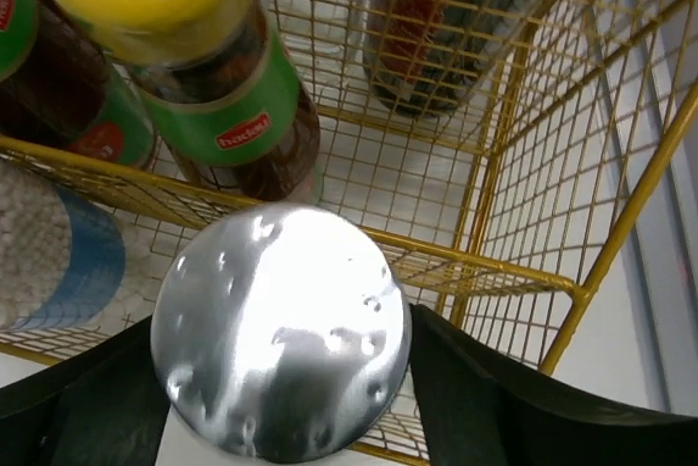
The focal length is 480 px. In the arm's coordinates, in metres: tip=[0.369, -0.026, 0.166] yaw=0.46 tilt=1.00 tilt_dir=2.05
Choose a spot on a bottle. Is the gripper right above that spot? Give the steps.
Bottle: pixel (193, 38)
Where the gripper would land: (293, 317)
Gap right in the picture ~ -0.010 m
Gap up in the picture ~ 0.046 m
Picture right, in the arm's axes = (cos(yaw), sin(yaw)) = (cos(0.46), sin(0.46)) = (0.896, 0.444)
Picture up, in the arm's axes = (-sin(yaw), cos(yaw)) = (-0.444, 0.896)
Move = gap right * picture right + gap up * picture up = -0.010 * (0.896, 0.444) + 0.046 * (-0.444, 0.896) = (-0.029, 0.037) m
Target = tip + move = (0.369, -0.026) + (-0.029, 0.037) = (0.340, 0.011) m
Length of the move = sqrt((-0.029)**2 + 0.037**2) = 0.047 m
Lined up (within 0.02 m)? 0.047 >= 0.02, so no
